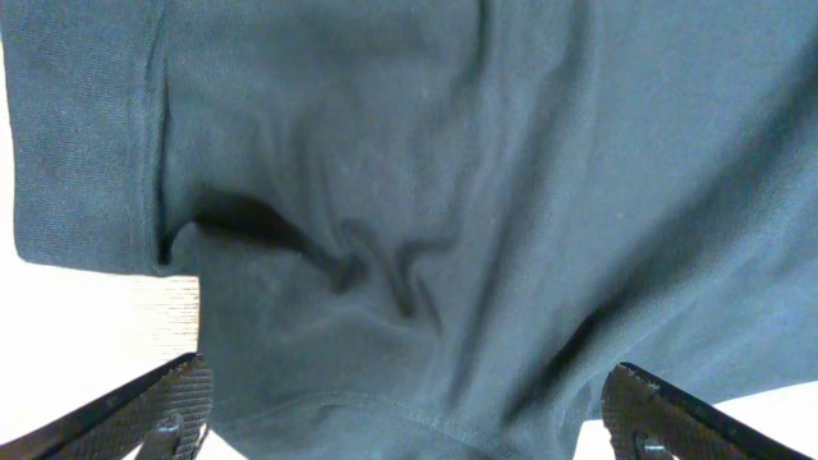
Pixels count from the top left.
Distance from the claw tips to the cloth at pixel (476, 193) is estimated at 13 cm.
